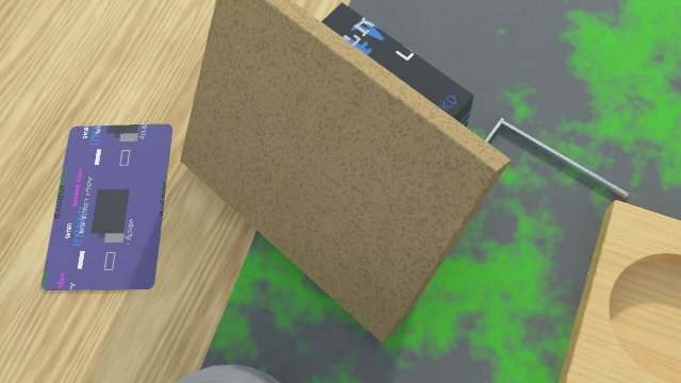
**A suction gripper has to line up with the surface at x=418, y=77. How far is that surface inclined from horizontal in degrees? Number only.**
0

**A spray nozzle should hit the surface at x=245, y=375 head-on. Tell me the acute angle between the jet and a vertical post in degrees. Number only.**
65

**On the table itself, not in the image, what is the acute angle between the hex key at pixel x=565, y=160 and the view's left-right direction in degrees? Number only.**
37

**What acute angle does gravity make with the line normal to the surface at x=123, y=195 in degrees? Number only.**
0

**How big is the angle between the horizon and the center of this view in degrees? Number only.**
68

